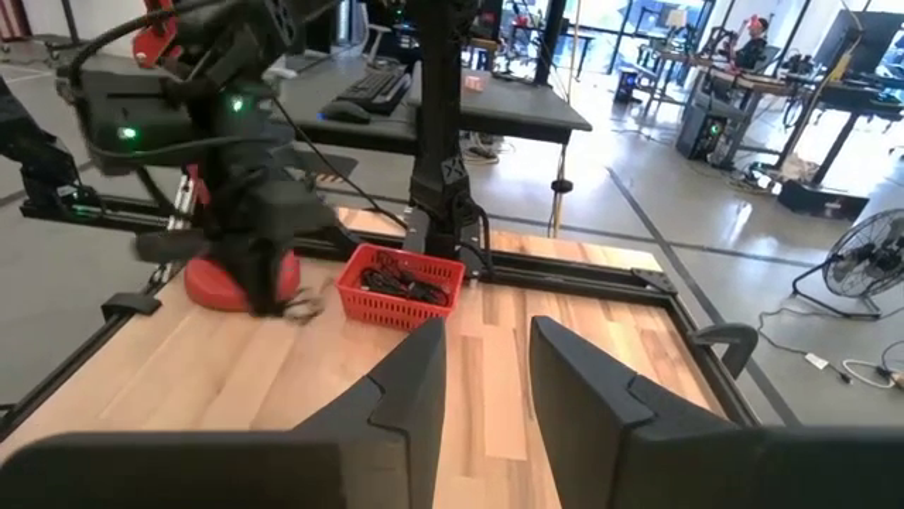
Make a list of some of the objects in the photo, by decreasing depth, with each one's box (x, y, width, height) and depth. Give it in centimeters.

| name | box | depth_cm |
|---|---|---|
| black computer tower | [614, 69, 24, 34] | 535.9 |
| black computer tower | [677, 105, 50, 55] | 452.7 |
| office chair | [753, 45, 28, 29] | 421.6 |
| computer monitor | [814, 10, 90, 65] | 339.0 |
| metal fan | [792, 209, 112, 111] | 243.4 |
| black keyboard | [336, 66, 75, 49] | 126.6 |
| black desk | [281, 58, 311, 98] | 115.5 |
| black computer mouse | [321, 100, 50, 24] | 109.9 |
| black cable | [360, 252, 89, 55] | 61.3 |
| red plastic basket | [336, 245, 129, 86] | 57.0 |

